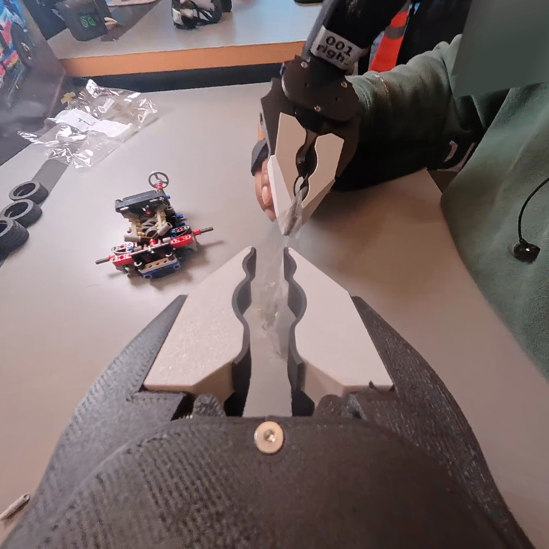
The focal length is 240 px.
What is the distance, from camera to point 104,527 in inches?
1.53

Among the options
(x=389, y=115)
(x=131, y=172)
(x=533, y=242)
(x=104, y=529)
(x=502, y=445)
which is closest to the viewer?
(x=104, y=529)

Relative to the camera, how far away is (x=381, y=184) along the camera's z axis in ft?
1.116

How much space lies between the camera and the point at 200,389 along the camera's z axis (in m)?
0.063

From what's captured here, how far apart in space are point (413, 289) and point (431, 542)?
0.806 ft

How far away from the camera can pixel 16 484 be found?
175mm

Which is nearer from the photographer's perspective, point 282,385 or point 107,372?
point 107,372

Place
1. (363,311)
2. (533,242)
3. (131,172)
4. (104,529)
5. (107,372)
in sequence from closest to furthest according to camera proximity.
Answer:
1. (104,529)
2. (107,372)
3. (363,311)
4. (533,242)
5. (131,172)

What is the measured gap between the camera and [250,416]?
195 millimetres

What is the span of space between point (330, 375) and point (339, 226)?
259 millimetres

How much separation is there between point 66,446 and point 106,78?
0.759 meters

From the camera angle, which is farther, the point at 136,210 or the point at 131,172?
the point at 131,172

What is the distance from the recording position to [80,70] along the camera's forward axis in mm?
509

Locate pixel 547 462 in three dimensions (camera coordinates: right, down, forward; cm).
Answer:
(19.2, 13.2, 17.4)

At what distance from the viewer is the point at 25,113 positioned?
0.426 meters

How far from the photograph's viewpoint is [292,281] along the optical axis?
0.339ft

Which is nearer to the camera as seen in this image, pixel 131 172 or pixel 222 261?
pixel 222 261

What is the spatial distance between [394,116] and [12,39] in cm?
62.6

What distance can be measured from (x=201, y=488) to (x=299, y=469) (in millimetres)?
18

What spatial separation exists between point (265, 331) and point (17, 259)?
12.68 inches

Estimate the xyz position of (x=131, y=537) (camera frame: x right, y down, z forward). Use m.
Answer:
(-0.023, 0.042, 0.038)

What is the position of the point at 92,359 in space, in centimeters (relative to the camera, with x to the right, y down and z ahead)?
(-17.0, 8.0, 22.3)

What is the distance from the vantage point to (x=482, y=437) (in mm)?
182
